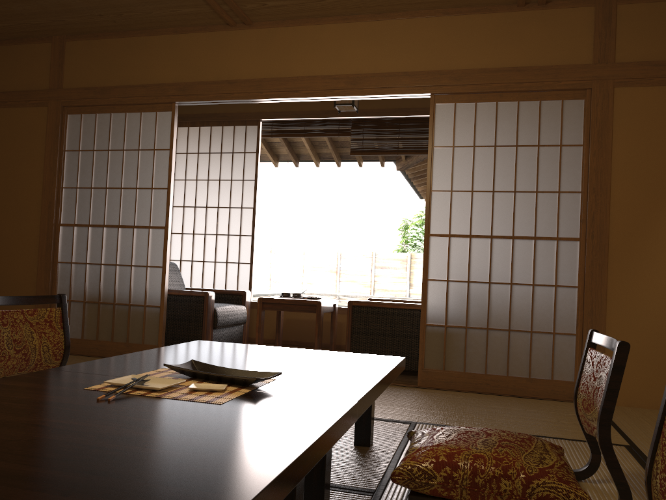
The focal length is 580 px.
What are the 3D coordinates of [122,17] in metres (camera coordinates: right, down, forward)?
(-1.53, -1.77, 4.19)

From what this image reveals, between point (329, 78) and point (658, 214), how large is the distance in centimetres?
227

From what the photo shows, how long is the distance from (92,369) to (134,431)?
2.53ft

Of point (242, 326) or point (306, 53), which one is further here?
point (242, 326)

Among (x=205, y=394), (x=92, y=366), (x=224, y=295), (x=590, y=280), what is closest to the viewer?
(x=205, y=394)

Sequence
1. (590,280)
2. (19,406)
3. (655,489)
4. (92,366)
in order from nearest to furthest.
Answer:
(655,489) → (19,406) → (92,366) → (590,280)

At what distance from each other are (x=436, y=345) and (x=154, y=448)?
220 inches

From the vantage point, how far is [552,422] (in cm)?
295

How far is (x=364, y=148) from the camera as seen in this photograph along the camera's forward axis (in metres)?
5.72

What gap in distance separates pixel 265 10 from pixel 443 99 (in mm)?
1369

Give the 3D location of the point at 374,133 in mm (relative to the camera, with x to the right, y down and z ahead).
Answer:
(408, -1268, 5701)

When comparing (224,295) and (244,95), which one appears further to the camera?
(224,295)

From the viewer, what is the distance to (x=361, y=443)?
7.76 feet

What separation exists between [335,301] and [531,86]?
230 cm

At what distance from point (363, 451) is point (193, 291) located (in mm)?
2654

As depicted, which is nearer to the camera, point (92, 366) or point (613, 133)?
point (92, 366)

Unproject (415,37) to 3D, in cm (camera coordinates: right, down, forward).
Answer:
(55, -150, 387)

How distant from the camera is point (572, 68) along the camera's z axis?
360 cm

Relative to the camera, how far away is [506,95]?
12.2 ft

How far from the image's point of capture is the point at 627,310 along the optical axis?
348cm

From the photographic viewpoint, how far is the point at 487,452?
5.92 ft

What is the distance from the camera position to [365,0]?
3769 mm

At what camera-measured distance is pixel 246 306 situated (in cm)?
530
